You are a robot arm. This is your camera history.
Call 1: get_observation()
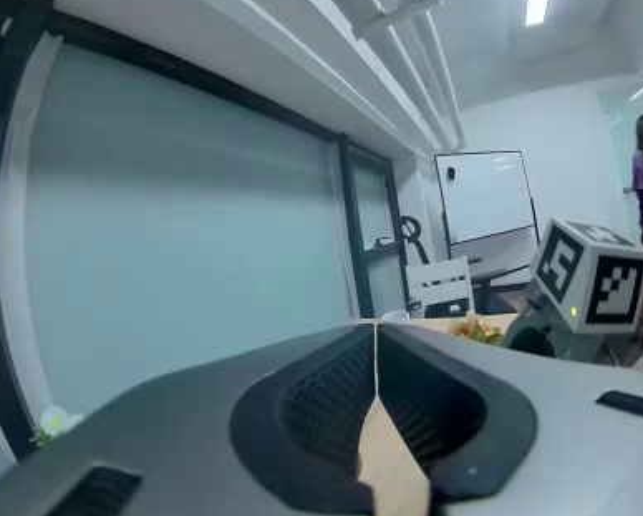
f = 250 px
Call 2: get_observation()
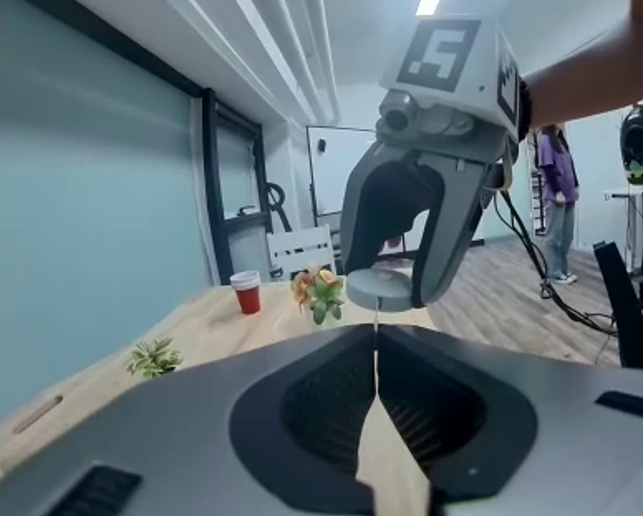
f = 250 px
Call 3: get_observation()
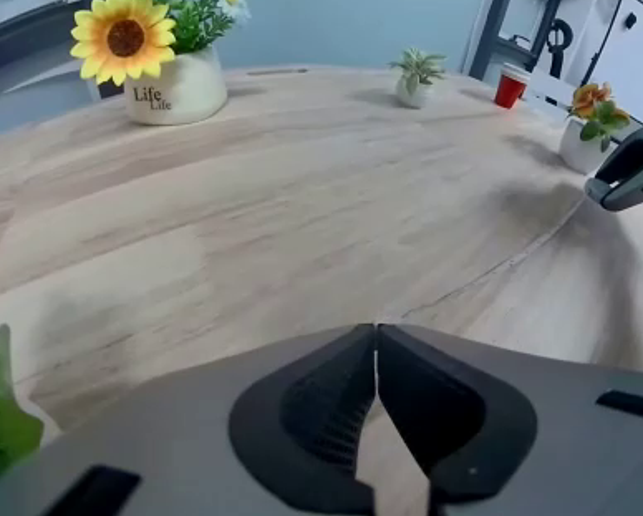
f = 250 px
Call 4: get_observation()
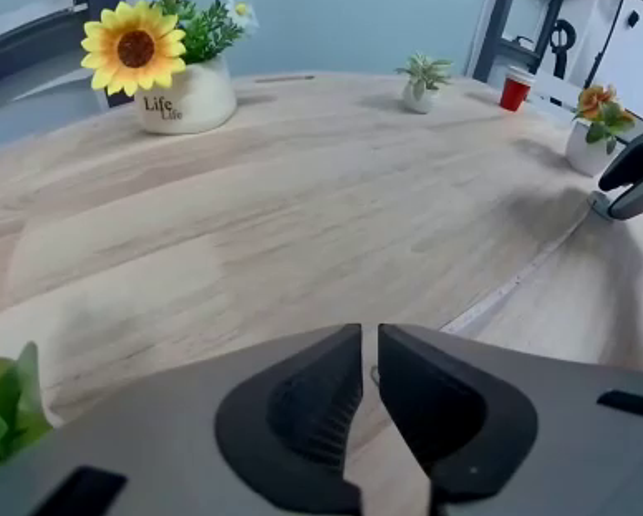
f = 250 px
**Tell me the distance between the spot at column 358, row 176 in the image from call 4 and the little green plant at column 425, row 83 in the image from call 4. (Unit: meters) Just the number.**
0.22

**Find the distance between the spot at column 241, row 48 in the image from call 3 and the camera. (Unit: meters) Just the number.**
0.60

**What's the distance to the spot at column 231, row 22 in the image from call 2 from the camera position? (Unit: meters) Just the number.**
0.93

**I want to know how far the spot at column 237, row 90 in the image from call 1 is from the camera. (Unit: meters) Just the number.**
0.92

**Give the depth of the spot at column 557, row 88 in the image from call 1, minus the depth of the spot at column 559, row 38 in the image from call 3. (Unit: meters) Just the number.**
1.09

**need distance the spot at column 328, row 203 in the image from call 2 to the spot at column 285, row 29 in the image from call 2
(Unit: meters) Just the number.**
1.59

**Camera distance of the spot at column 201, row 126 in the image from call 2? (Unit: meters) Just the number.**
1.37

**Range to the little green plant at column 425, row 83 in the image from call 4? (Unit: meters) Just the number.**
0.28

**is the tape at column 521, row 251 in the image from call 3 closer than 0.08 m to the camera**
No.

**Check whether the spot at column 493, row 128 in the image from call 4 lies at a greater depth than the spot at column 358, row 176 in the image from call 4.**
Yes.

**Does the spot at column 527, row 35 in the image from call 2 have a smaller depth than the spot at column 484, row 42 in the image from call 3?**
No.

